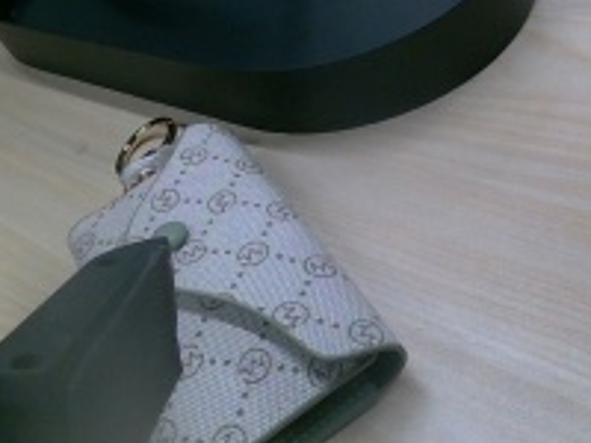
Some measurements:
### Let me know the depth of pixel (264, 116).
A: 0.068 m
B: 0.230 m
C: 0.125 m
B

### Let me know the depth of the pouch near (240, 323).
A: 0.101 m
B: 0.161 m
B

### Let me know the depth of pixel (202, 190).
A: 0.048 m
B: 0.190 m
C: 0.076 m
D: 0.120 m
B

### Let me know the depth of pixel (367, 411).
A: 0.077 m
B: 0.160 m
B

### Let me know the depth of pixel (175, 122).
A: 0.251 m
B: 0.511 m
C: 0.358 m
A

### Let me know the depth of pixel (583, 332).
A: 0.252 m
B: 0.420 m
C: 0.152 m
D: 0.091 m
C

